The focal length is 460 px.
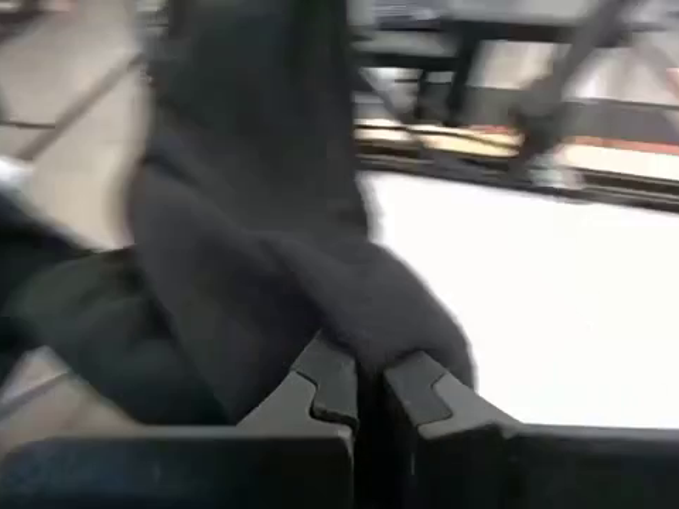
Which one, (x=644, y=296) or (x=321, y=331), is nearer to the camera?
(x=321, y=331)

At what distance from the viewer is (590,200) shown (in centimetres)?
83.4

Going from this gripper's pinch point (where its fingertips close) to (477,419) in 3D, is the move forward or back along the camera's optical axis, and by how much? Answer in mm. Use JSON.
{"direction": "back", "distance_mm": 48}

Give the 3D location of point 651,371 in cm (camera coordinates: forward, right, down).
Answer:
(58.0, 37.5, 14.1)

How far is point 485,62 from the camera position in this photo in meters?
0.96

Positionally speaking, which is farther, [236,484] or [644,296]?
[644,296]

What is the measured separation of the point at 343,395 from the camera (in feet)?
0.22

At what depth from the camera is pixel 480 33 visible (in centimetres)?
92.9

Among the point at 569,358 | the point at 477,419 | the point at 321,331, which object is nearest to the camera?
the point at 477,419

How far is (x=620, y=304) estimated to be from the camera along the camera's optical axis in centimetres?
65.5

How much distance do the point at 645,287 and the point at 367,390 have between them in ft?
2.44

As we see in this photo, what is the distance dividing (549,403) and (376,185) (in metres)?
0.44

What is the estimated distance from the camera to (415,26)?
37.70 inches

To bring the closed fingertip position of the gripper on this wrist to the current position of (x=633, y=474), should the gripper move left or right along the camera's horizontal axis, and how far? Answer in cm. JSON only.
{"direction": "right", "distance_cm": 2.0}

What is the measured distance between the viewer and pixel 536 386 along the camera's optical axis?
550 millimetres

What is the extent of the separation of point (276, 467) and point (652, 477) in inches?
1.10

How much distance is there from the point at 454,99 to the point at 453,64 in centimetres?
7.5

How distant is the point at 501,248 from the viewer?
722 mm

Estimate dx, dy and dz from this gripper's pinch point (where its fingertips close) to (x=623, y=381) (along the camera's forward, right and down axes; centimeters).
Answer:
(45.6, 33.3, 13.1)

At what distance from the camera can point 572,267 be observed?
0.70 metres

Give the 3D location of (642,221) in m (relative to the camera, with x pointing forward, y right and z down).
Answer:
(0.797, 0.501, -0.055)

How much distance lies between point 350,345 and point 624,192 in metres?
0.88

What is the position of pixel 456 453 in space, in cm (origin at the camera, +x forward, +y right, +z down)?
(5.5, 1.4, 2.3)

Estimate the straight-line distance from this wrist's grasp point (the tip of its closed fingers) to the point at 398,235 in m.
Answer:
0.62

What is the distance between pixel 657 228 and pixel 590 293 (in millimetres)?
228

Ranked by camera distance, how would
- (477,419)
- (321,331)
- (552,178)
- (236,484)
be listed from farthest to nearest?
1. (552,178)
2. (321,331)
3. (477,419)
4. (236,484)
